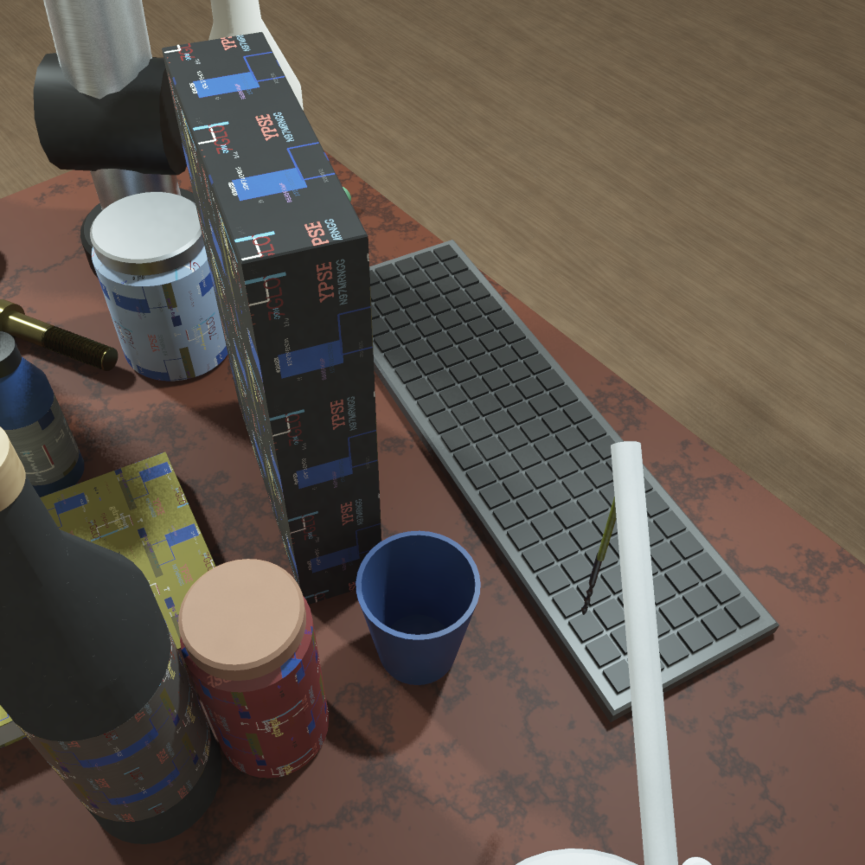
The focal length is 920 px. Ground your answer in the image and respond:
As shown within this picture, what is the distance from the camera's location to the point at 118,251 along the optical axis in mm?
644

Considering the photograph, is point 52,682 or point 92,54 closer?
point 52,682

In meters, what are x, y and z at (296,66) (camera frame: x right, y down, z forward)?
(-0.369, -0.991, 2.503)

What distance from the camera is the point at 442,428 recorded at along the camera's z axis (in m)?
0.686

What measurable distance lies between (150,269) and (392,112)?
186.4 cm

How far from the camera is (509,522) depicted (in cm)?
63.3

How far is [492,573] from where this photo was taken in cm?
62.7

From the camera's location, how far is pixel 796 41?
2.639m

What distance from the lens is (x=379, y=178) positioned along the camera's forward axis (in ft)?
7.166

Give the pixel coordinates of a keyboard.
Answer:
[546, 476]

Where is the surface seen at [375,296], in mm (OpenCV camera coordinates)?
(-48, -114, 777)

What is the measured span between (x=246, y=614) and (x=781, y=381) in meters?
1.557

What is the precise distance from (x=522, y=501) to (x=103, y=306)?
1.322 feet

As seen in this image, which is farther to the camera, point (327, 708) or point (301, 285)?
point (327, 708)

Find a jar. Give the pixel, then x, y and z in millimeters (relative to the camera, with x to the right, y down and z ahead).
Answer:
[158, 285], at (-193, -103, 653)

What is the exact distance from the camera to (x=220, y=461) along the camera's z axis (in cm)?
68.4

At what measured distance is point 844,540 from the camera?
5.108 ft

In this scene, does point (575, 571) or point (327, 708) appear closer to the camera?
point (327, 708)

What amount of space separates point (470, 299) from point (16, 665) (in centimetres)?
50.6
